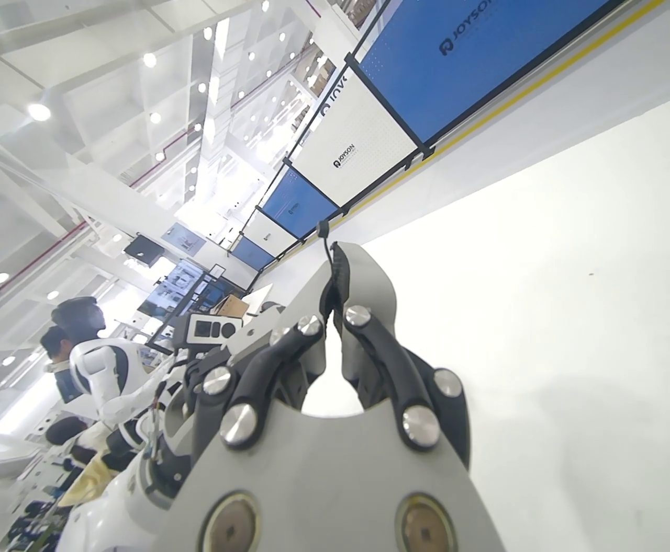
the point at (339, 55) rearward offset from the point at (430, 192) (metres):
2.71
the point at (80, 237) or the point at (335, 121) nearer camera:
point at (335, 121)
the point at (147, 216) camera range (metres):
3.55
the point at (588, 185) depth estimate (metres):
0.28
